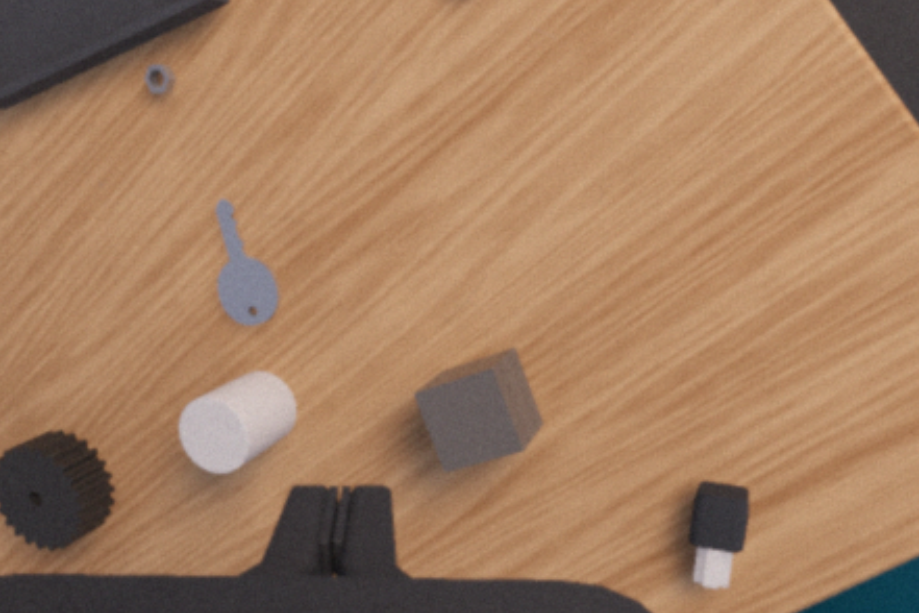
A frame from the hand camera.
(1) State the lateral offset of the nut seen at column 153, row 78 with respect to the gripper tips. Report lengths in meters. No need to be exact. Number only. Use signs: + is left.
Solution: 0.09
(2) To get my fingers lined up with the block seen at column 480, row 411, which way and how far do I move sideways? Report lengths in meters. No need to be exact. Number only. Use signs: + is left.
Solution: -0.03
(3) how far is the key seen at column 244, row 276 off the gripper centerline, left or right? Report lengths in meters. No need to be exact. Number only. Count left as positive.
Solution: 0.06
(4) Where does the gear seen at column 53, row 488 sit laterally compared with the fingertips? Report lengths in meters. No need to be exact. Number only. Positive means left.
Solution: 0.15
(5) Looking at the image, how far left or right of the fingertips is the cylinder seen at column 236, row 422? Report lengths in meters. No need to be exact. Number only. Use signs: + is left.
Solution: 0.06
